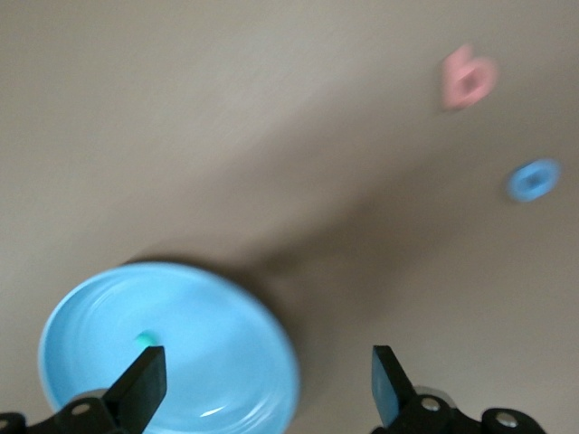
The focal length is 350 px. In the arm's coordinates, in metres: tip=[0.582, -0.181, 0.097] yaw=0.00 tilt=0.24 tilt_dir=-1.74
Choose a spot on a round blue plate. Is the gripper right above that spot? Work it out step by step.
Round blue plate: at (217, 362)
Going straight down, the gripper lands at: (283, 261)
Error right in the image ≈ -0.055 m
Error up in the image ≈ -0.083 m
Image right, in the arm's axes = (cos(yaw), sin(yaw)) = (cos(0.00), sin(0.00)) = (1.000, 0.000)
Image up, in the arm's axes = (-sin(yaw), cos(yaw)) = (0.000, 1.000)
Move = error right × image right + error up × image up = -0.055 × (1.000, 0.000) + (-0.083) × (0.000, 1.000) = (-0.055, -0.083) m
Target = tip + move = (0.582, -0.181) + (-0.055, -0.083) = (0.527, -0.264) m
Length of the move = √((-0.055)² + (-0.083)²) = 0.100 m
Lined up (within 0.02 m)? 0.100 ≥ 0.02, so no
